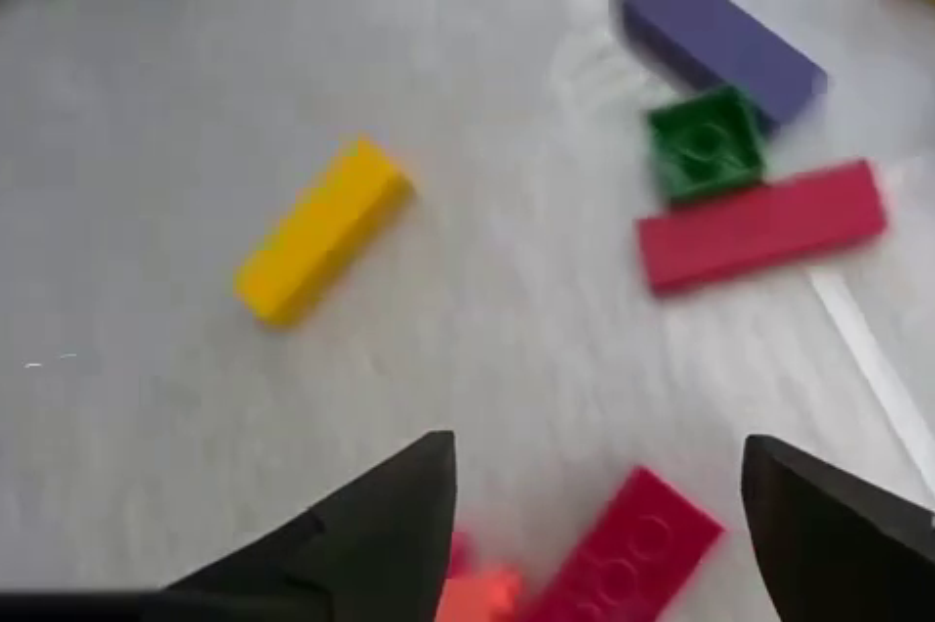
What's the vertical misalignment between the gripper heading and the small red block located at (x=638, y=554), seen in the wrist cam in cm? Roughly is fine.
6 centimeters down
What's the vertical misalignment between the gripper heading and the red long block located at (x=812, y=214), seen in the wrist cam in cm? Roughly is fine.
3 centimeters up
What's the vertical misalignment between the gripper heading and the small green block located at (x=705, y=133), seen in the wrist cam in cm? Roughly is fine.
5 centimeters up
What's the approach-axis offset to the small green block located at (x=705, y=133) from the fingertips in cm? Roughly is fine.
12 centimeters
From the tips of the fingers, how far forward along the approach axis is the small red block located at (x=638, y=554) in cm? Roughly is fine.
6 centimeters
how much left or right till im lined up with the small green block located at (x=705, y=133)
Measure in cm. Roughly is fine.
4 centimeters right
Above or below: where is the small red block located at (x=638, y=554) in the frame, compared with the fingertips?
below
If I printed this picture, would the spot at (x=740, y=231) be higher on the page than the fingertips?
yes
